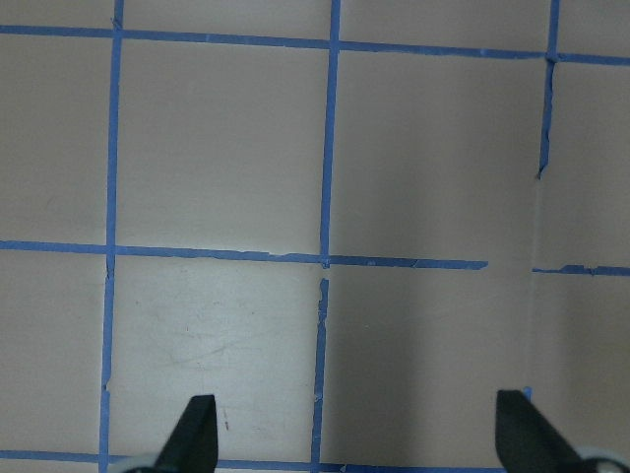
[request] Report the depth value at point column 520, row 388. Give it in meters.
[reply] 0.526 m, roughly.
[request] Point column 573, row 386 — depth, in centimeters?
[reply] It's about 52.7 cm away.
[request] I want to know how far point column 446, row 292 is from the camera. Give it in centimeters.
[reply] It's roughly 52.1 cm from the lens.
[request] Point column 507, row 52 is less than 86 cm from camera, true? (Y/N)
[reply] Y
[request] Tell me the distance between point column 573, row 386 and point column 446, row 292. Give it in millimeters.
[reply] Around 186 mm, point to point.
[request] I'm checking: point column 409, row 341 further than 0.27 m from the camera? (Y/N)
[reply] Y
